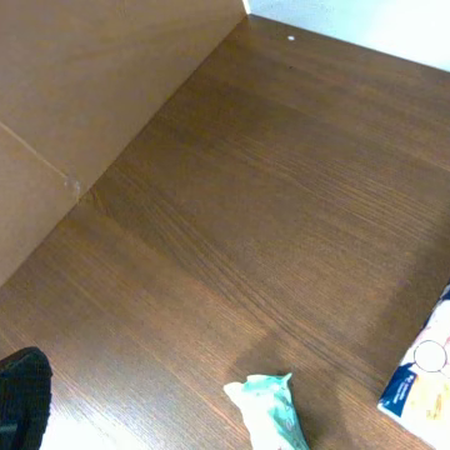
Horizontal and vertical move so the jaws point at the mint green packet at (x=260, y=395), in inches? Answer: 0.6 in to the left, 9.3 in down.
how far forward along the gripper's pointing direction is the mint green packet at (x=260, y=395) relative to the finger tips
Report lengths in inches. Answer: 7.8 in.
